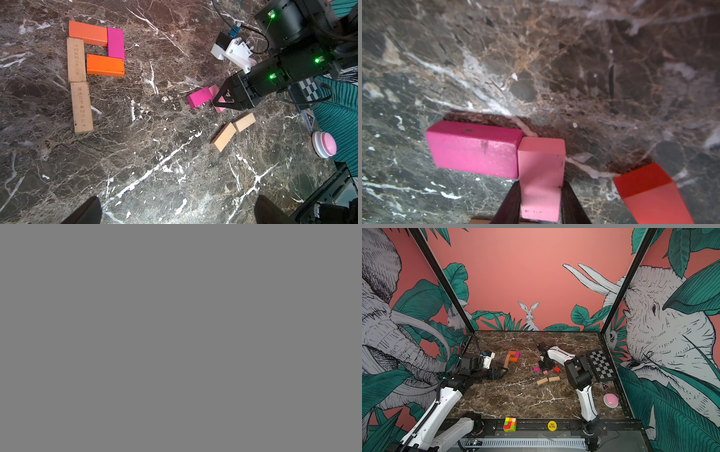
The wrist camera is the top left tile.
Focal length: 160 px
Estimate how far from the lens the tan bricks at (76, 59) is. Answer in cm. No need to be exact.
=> 25 cm
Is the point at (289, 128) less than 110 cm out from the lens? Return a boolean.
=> true
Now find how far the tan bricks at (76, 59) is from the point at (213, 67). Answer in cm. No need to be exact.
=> 31 cm
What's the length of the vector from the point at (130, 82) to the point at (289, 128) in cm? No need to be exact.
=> 51 cm
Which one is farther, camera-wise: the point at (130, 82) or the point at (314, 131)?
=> the point at (314, 131)
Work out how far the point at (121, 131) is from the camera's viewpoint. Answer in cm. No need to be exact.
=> 27 cm
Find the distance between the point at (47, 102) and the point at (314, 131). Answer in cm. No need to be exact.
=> 77 cm
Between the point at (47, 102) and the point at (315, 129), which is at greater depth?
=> the point at (315, 129)
